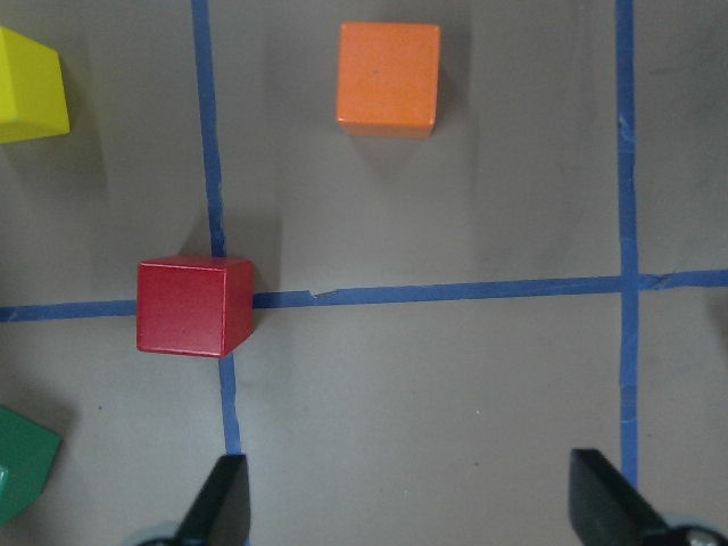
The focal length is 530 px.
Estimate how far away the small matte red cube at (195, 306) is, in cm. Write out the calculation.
Physical size ≈ 6.3 cm
Edges: (138, 305), (252, 307)
Size in the image = √((252 − 138)² + (307 − 305)²) = 114 px
Depth = focal length × physical size / size in the image = 530 × 6.3 / 114 = 29.3 cm
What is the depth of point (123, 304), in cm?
33.1
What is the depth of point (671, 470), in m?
0.322
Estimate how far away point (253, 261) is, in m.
0.323
